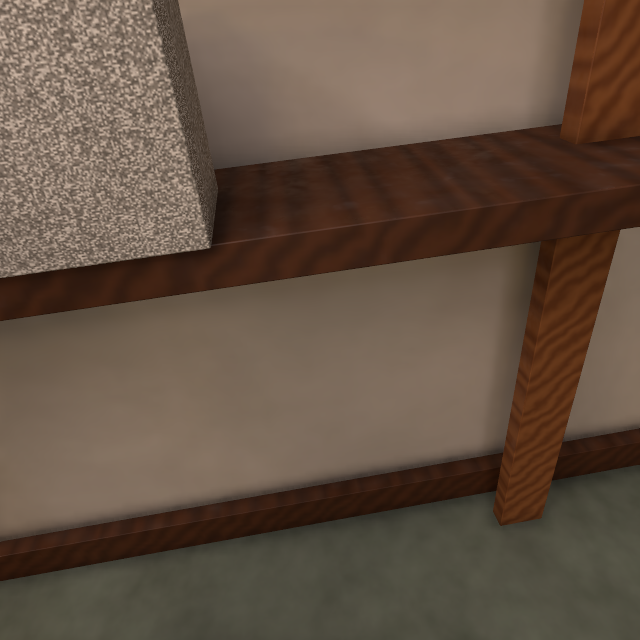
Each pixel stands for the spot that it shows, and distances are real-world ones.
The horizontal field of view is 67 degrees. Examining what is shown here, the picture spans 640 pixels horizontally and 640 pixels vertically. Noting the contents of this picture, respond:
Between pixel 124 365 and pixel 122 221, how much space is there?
52.0 centimetres

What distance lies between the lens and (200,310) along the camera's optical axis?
84.5cm

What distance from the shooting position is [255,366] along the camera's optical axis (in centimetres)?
92.9

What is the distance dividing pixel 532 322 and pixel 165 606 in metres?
0.939

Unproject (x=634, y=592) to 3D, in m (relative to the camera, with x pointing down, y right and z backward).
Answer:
(0.545, 0.629, -0.957)

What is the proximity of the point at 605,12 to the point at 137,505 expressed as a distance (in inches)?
47.58

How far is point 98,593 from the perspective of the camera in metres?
1.054

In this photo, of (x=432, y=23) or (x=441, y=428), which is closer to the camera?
(x=432, y=23)

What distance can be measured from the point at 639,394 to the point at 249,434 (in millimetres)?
915

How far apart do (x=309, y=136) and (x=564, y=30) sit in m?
0.391

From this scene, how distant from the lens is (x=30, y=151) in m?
0.390

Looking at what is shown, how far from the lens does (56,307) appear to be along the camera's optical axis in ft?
1.569

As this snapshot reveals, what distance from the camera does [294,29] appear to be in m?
0.636

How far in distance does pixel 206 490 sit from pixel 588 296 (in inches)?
34.67

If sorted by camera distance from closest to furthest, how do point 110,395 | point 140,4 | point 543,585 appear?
point 140,4
point 110,395
point 543,585

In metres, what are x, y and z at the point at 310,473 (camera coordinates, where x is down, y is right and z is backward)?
(0.359, -0.022, -1.120)

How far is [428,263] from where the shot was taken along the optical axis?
0.858m

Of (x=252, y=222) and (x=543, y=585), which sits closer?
(x=252, y=222)

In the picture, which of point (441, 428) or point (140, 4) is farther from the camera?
point (441, 428)

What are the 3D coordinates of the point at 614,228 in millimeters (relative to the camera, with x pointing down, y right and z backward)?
(-99, 319, -519)

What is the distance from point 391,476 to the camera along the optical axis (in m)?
1.132

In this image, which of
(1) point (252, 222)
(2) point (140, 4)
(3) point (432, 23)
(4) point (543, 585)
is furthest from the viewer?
(4) point (543, 585)

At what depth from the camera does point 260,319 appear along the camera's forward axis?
872mm
